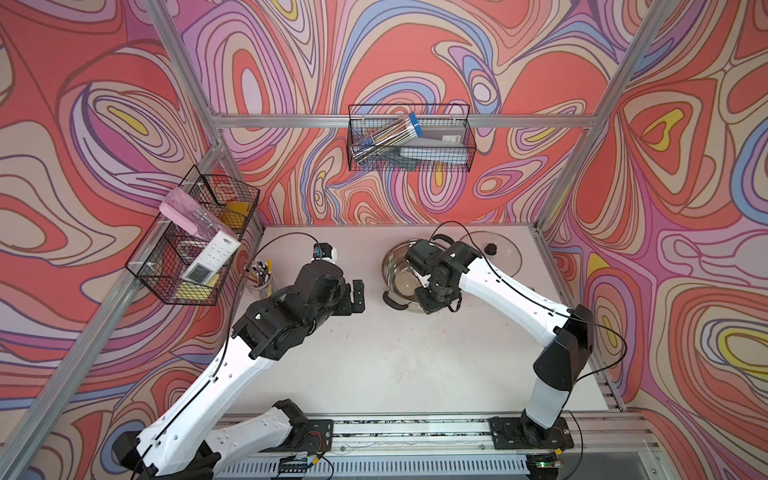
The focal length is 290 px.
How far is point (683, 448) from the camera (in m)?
0.670
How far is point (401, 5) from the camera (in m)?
0.728
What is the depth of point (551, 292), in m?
1.027
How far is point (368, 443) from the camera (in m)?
0.741
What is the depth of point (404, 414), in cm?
79.5
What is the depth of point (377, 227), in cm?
126.4
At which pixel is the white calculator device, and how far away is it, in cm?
(209, 261), 69.8 cm
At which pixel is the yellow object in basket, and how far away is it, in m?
(234, 215), 0.795 m
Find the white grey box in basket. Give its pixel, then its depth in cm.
(435, 143), 90.1 cm
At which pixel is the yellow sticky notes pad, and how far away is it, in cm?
(191, 291), 66.0 cm
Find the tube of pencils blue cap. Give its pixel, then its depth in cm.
(393, 136), 80.0 cm
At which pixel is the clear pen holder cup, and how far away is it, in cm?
(257, 273), 86.1 cm
